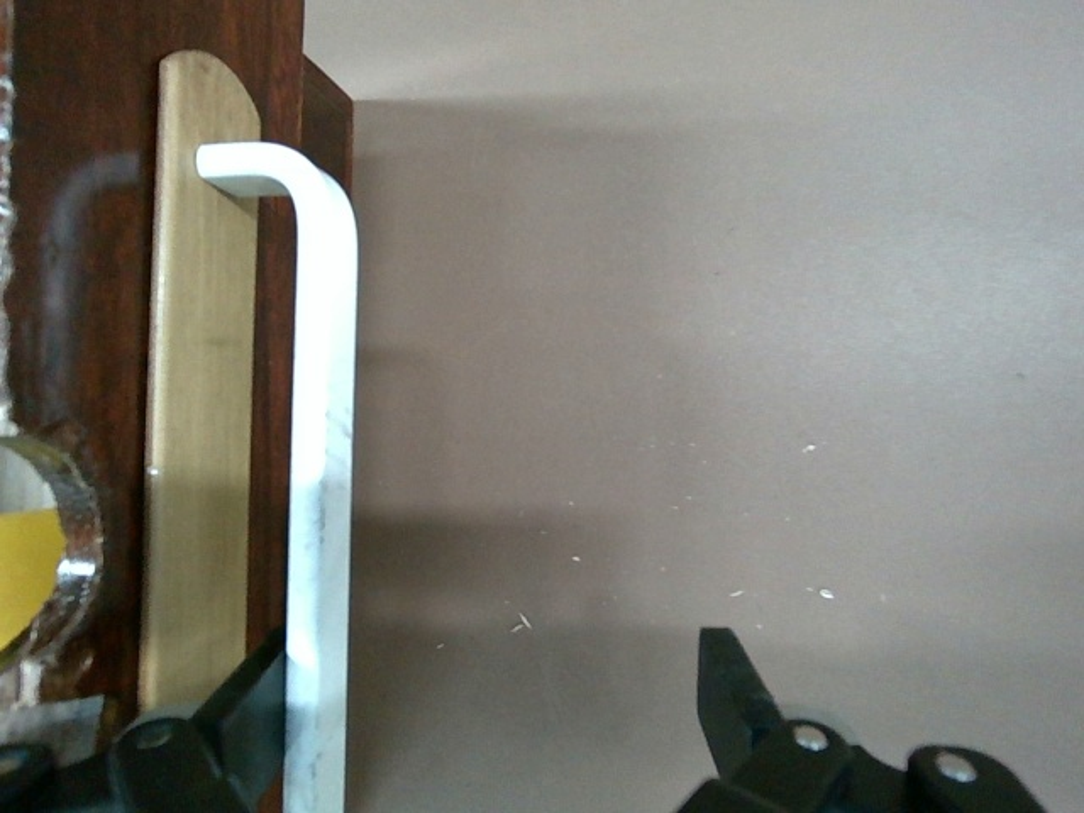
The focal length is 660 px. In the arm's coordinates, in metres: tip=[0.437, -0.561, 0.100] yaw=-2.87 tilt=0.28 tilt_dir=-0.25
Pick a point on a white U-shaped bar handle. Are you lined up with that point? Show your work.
White U-shaped bar handle: pixel (324, 425)
Going straight down, the gripper lands at: (587, 576)
Error right in the picture ≈ -0.024 m
Error up in the picture ≈ 0.059 m
Picture right, in the arm's axes = (cos(yaw), sin(yaw)) = (cos(-2.87), sin(-2.87)) = (-0.963, -0.268)
Picture up, in the arm's axes = (-sin(yaw), cos(yaw)) = (0.268, -0.963)
Move = error right × picture right + error up × picture up = -0.024 × (-0.963, -0.268) + 0.059 × (0.268, -0.963) = (0.039, -0.050) m
Goal = tip + move = (0.437, -0.561) + (0.039, -0.050) = (0.476, -0.611) m
Length of the move = √(0.039² + (-0.050)²) = 0.063 m
Lined up (within 0.02 m)? 0.063 ≥ 0.02, so no
